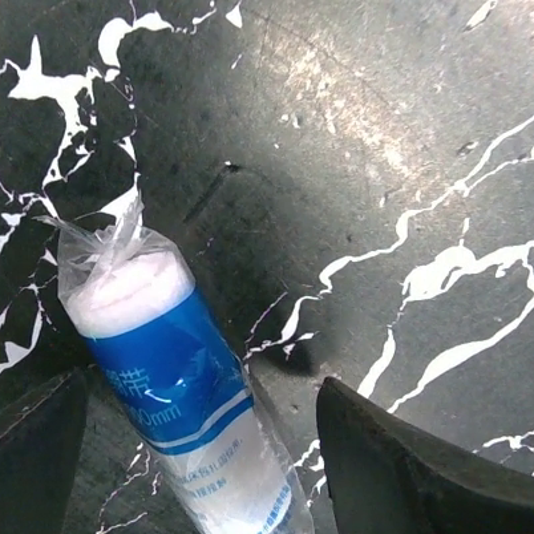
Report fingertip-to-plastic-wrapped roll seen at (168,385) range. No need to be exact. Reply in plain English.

The straight-line distance between the gripper tips and the plastic-wrapped roll seen at (168,385) is 3 centimeters.

